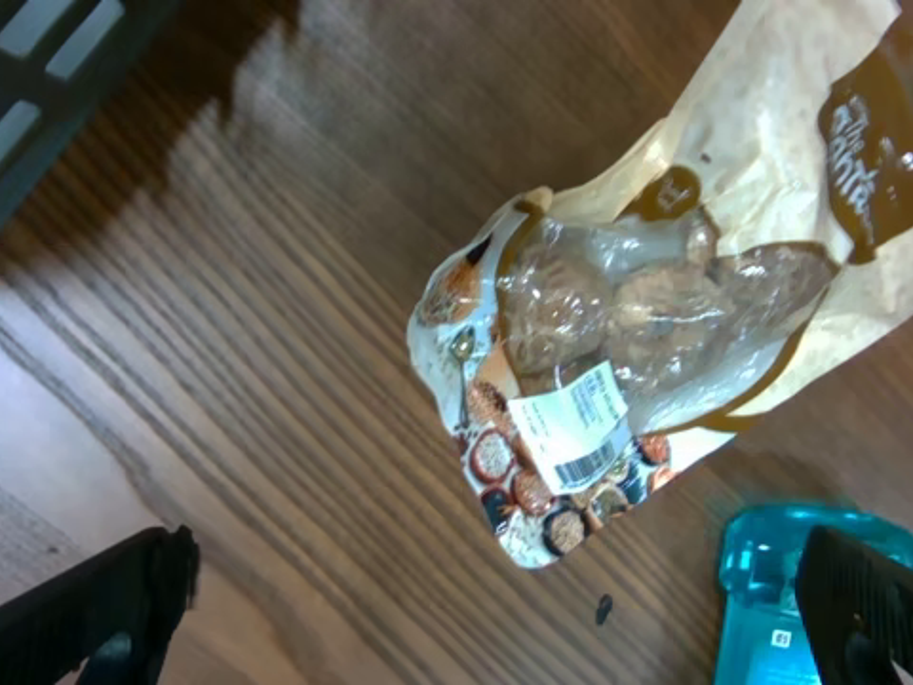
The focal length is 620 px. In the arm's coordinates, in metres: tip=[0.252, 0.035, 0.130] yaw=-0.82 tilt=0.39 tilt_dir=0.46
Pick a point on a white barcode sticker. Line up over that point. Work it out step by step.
White barcode sticker: at (569, 419)
Where the gripper would land: (451, 415)
Error right in the picture ≈ 0.040 m
Error up in the picture ≈ -0.002 m
Picture right, in the arm's axes = (cos(yaw), sin(yaw)) = (cos(-0.82), sin(-0.82)) = (0.682, -0.731)
Picture up, in the arm's axes = (-sin(yaw), cos(yaw)) = (0.731, 0.682)
Move = error right × picture right + error up × picture up = 0.040 × (0.682, -0.731) + (-0.002) × (0.731, 0.682) = (0.026, -0.031) m
Target = tip + move = (0.252, 0.035) + (0.026, -0.031) = (0.278, 0.004) m
Distance to move = √(0.026² + (-0.031)²) = 0.040 m
Lined up to begin with (within 0.02 m)? 0.040 ≥ 0.02, so no
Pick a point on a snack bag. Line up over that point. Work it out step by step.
Snack bag: at (653, 295)
Where the gripper would land: (451, 415)
Error right in the picture ≈ 0.067 m
Error up in the picture ≈ 0.041 m
Picture right, in the arm's axes = (cos(yaw), sin(yaw)) = (cos(-0.82), sin(-0.82)) = (0.682, -0.731)
Picture up, in the arm's axes = (-sin(yaw), cos(yaw)) = (0.731, 0.682)
Move = error right × picture right + error up × picture up = 0.067 × (0.682, -0.731) + 0.041 × (0.731, 0.682) = (0.076, -0.021) m
Target = tip + move = (0.252, 0.035) + (0.076, -0.021) = (0.328, 0.014) m
Distance to move = √(0.076² + (-0.021)²) = 0.079 m
Lined up to begin with (within 0.02 m)? 0.079 ≥ 0.02, so no
